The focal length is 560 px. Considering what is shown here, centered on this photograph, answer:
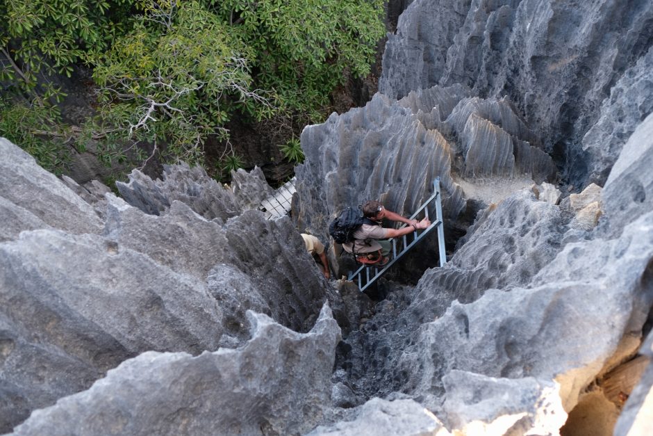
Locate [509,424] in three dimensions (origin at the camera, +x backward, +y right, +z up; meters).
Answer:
(-2.68, 0.88, -0.99)

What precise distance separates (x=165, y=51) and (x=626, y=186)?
8.41 metres

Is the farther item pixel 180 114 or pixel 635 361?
pixel 180 114

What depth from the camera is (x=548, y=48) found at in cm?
649

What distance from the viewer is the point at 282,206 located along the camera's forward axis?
32.0ft

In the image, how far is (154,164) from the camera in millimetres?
12062

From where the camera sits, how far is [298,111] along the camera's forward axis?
13188 millimetres

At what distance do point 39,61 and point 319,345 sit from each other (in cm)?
923

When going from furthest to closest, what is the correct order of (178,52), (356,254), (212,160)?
(212,160)
(178,52)
(356,254)

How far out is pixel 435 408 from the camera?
303cm

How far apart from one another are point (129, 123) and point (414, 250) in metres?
6.21

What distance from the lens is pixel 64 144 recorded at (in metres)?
10.8

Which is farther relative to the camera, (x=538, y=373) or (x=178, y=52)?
(x=178, y=52)

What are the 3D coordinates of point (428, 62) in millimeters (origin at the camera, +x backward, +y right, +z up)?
(-8992, 1634, 2488)

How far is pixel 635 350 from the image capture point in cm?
279

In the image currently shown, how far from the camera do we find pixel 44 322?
3178mm

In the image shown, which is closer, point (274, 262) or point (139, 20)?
point (274, 262)

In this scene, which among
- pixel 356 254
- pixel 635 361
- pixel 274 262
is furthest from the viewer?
pixel 356 254

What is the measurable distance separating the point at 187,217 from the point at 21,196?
1148 millimetres

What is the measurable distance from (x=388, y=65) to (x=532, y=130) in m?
3.55

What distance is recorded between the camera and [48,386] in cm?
317

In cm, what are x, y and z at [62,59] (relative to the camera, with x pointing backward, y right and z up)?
(-1012, -476, 286)

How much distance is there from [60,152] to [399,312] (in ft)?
26.8
